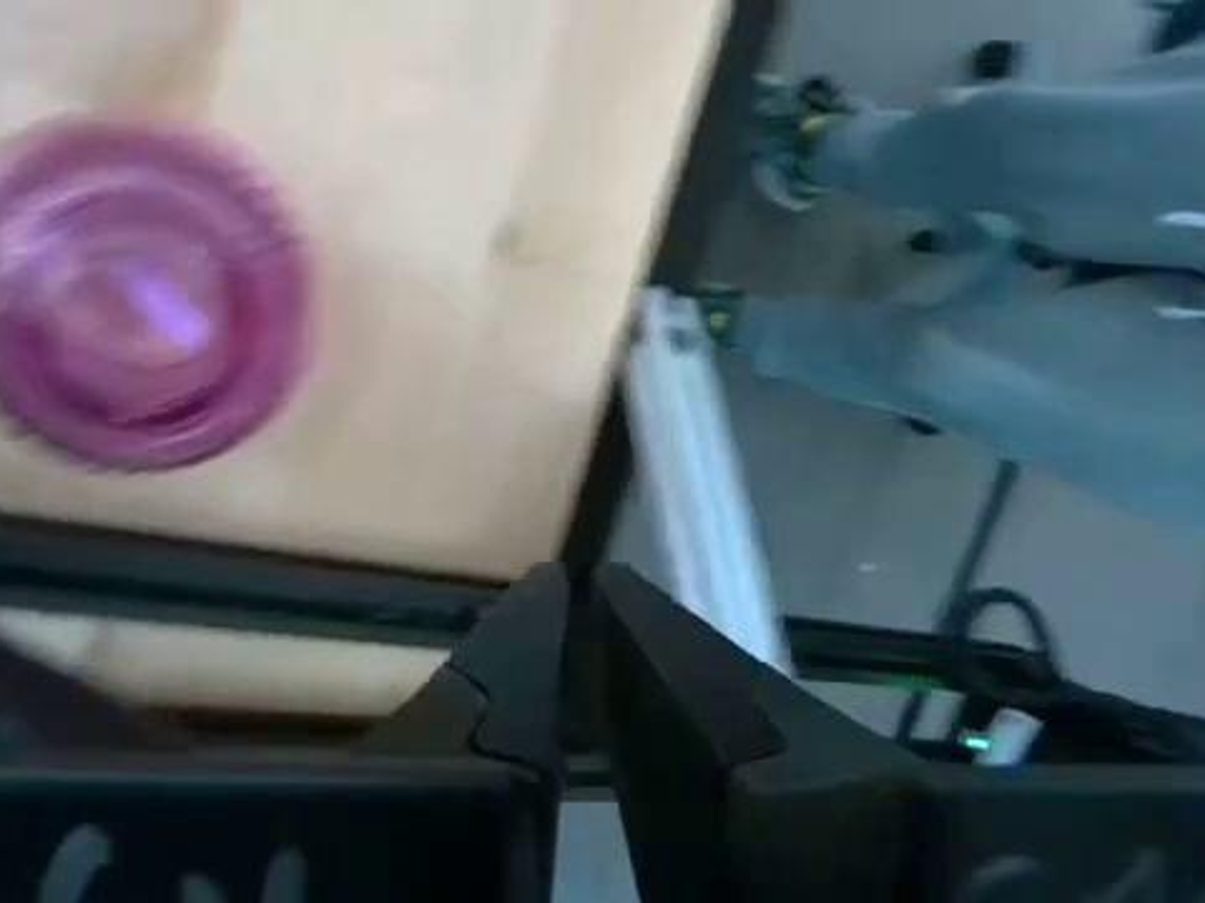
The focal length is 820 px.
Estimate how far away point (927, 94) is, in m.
1.35
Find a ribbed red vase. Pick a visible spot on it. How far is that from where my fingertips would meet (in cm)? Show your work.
Where the fingertips would meet: pixel (590, 600), depth ≈ 11.0 cm
Ribbed red vase: pixel (126, 274), depth ≈ 12.1 cm
Ahead = object depth - fingertip depth = 12.1 - 11.0 = 1.1 cm
Right of the fingertips ≈ -6.8 cm
Down from the fingertips ≈ -4.7 cm
Straight-line distance = sqrt(ahead^2 + right^2 + down^2) = sqrt(1.1^2 + (-6.8)^2 + (-4.7)^2) = 8.3 cm
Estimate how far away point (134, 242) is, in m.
0.12
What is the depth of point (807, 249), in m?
1.36
